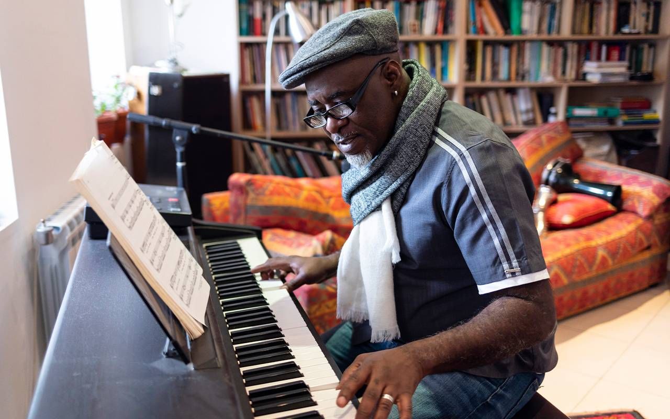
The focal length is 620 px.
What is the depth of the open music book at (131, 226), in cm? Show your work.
Edge pixels: (80, 160), (206, 325)
Actual size ≈ 35.4 cm
Size in pixels = sqrt((206 - 80)^2 + (325 - 160)^2) = 208 px
Distance = focal length * actual size / size in pixels = 620 * 35.4 / 208 = 105.5 cm
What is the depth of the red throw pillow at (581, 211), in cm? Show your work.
Edge pixels: (545, 216), (617, 210)
Actual size ≈ 39.3 cm
Size in pixels = sqrt((617 - 545)^2 + (216 - 210)^2) = 72 px
Distance = focal length * actual size / size in pixels = 620 * 39.3 / 72 = 338.4 cm
